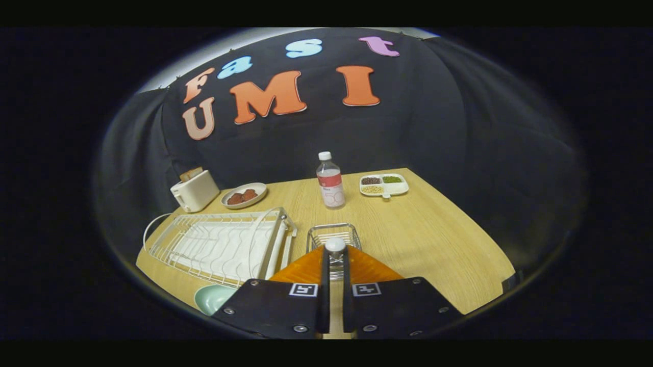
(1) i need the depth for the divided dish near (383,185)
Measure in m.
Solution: Roughly 0.530 metres.
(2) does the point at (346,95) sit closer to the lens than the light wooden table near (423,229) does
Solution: No.
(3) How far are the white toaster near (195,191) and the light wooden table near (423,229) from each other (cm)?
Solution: Somewhere around 77.3 centimetres.
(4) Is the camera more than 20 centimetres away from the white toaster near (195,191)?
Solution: Yes.
